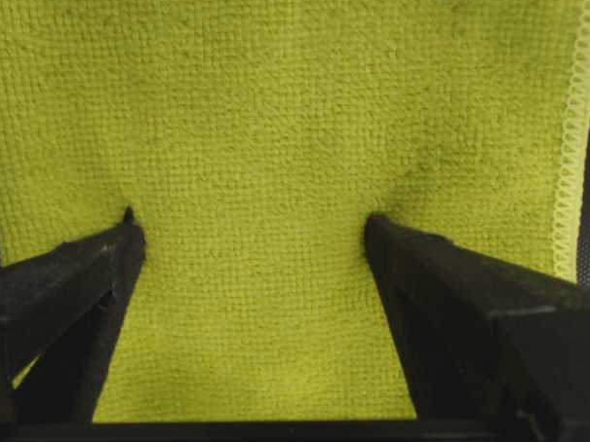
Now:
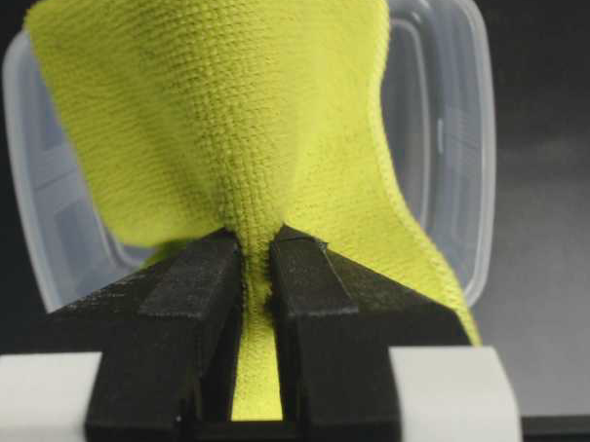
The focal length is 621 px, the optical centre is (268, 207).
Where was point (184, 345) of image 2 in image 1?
on the gripper
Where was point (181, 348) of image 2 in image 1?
on the gripper
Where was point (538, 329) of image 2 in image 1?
out of view
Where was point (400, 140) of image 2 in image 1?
out of view
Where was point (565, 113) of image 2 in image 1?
out of view
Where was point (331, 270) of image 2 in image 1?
on the gripper
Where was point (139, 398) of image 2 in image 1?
on the gripper
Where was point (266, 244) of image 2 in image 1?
moved
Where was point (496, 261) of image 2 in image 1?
out of view
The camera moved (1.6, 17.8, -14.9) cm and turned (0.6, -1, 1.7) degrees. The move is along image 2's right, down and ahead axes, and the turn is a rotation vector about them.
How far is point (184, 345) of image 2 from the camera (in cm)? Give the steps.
Same point in image 1: it moves with the camera, so can't triangulate
Depth ≈ 8.8 cm
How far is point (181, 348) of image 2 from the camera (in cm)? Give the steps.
Same point in image 1: it moves with the camera, so can't triangulate
Depth ≈ 8.8 cm
